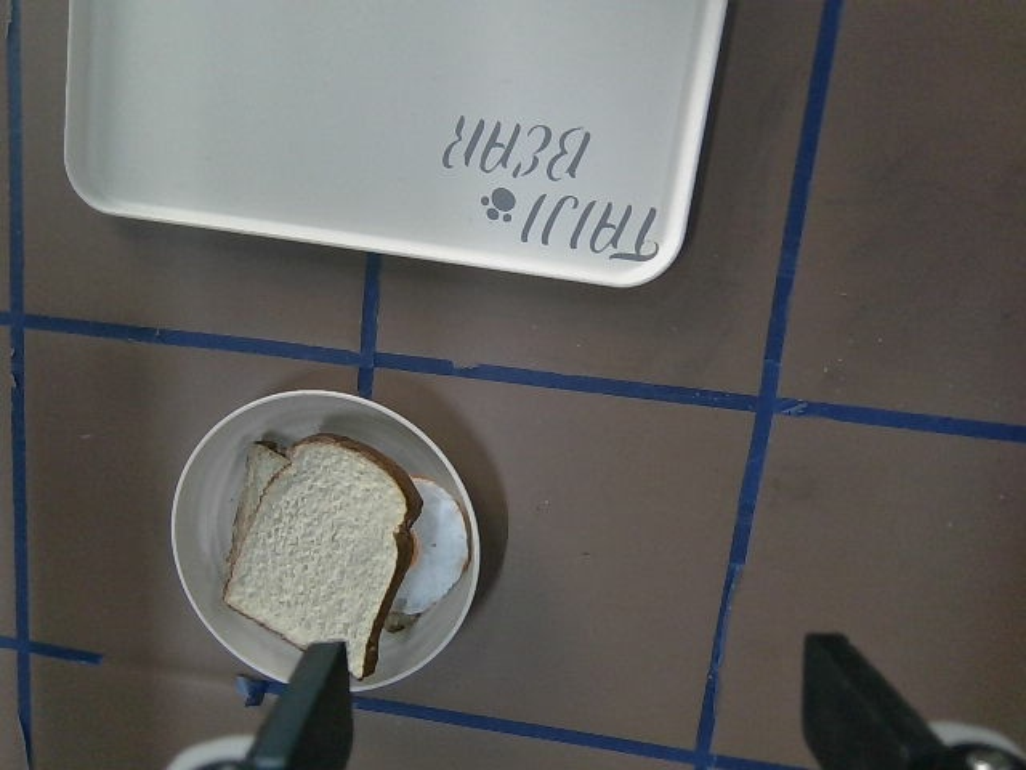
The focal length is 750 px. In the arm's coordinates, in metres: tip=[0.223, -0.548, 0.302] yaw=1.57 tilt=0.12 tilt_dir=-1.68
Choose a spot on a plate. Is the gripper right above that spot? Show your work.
Plate: at (282, 417)
Going straight down, the gripper lands at: (594, 429)
Error right in the image ≈ -0.195 m
Error up in the image ≈ 0.011 m
Image right, in the arm's axes = (cos(yaw), sin(yaw)) = (cos(1.57), sin(1.57)) = (0.001, 1.000)
Image up, in the arm's axes = (-sin(yaw), cos(yaw)) = (-1.000, 0.001)
Move = error right * image right + error up * image up = -0.195 * (0.001, 1.000) + 0.011 * (-1.000, 0.001) = (-0.011, -0.195) m
New position = tip + move = (0.223, -0.548) + (-0.011, -0.195) = (0.212, -0.743) m
Distance to move = sqrt((-0.011)^2 + (-0.195)^2) = 0.195 m
Lined up (within 0.02 m)? 0.195 >= 0.02, so no
